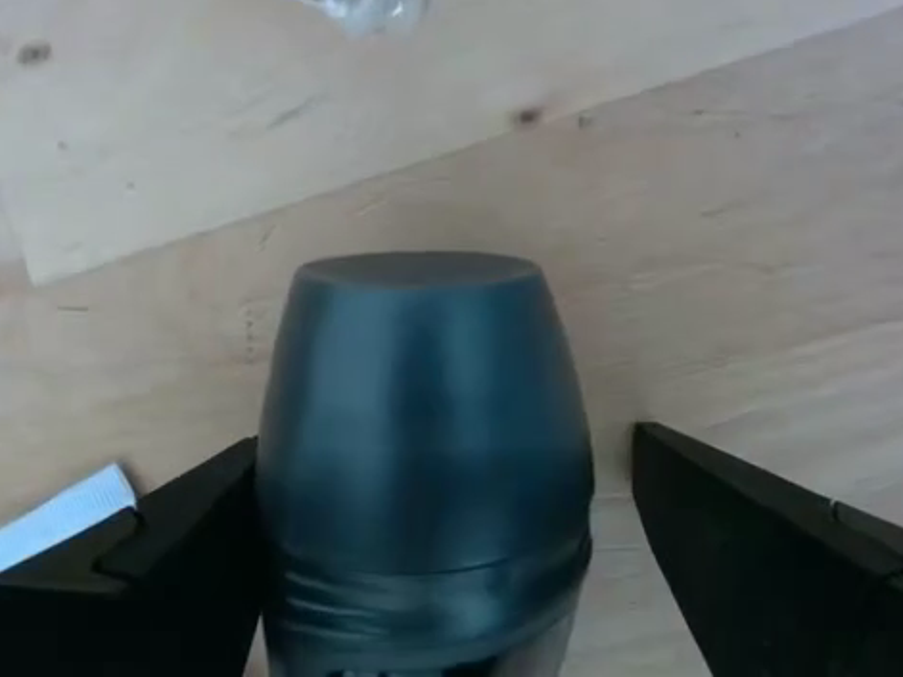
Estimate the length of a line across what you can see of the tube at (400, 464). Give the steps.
Actual span ≈ 4.5 cm
Edge pixels: (255, 464), (591, 464)
Apparent span = 591 - 255 = 336 px
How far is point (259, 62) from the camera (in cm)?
8.8
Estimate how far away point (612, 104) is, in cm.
8.3
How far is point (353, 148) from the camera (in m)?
0.09
